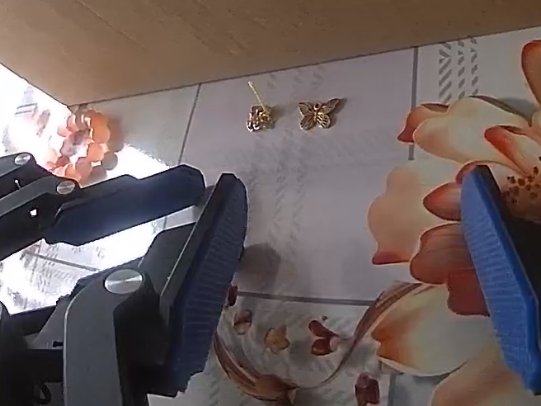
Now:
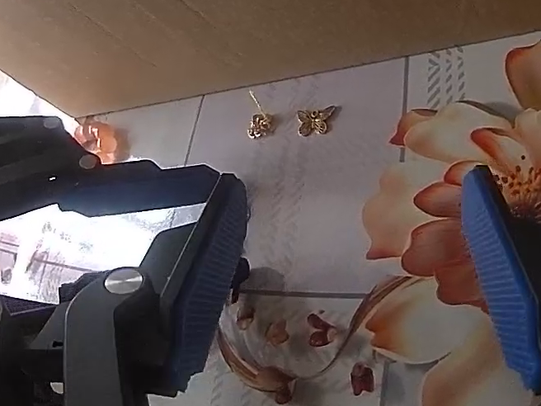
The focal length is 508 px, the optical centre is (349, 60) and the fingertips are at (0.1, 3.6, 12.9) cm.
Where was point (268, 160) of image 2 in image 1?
[269, 155]
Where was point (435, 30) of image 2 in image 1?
[449, 20]
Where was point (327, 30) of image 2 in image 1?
[334, 18]
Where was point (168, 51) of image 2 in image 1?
[164, 38]
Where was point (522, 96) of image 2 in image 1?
[539, 92]
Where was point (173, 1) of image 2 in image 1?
out of view
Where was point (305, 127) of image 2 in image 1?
[307, 120]
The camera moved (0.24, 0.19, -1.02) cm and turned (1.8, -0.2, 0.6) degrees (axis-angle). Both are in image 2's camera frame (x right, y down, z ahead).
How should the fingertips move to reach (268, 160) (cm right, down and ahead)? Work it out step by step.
Same point in image 1: (269, 155)
Lens distortion: small
With the camera's turn undone = (269, 155) rotated by (-1.8, 0.2, -0.6) degrees = (271, 172)
Shift in y = 172 − 160 = 12 px
Pixels from centre = 172 − 60 = 112 px
Depth = (focal length × move down − pixels from centre × move ahead) / shift = (508 × 0.19 − 112 × (-1.02)) / 12 = (96.52 − (-114.24)) / 12 = 210.76 / 12 = 17.6 cm
Right of the camera = (x − centre x) × depth / focal length = (268 − 349) × 17.6 / 508 = -2.8 cm
Down from the camera = (y − centre y) × depth / focal length = (160 − 60) × 17.6 / 508 = 3.5 cm
From the fingertips = (right, down, depth) − fingertips = (-2.8, 3.5, 17.6) − (0.1, 3.6, 12.9) = (-2.9, -0.1, 4.7) cm
Would the fingertips close on that exact spot? no
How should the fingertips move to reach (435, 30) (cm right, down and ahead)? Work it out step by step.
Same point in image 1: (449, 20)
Lens distortion: small
With the camera's turn undone = (449, 20) rotated by (-1.8, 0.2, -0.6) degrees = (450, 35)
Shift in x = 450 − 435 = 15 px
Pixels from centre = 450 − 349 = 101 px
Depth = (focal length × move right − pixels from centre × move ahead) / shift = (508 × 0.24 − 101 × (-1.02)) / 15 = (121.92 − (-103.02)) / 15 = 224.94 / 15 = 15.0 cm
Right of the camera = (x − centre x) × depth / focal length = (435 − 349) × 15.0 / 508 = 2.5 cm
Down from the camera = (y − centre y) × depth / focal length = (30 − 60) × 15.0 / 508 = -0.9 cm
From the fingertips = (right, down, depth) − fingertips = (2.5, -0.9, 15.0) − (0.1, 3.6, 12.9) = (2.4, -4.5, 2.1) cm
Would the fingertips close on that exact spot? no
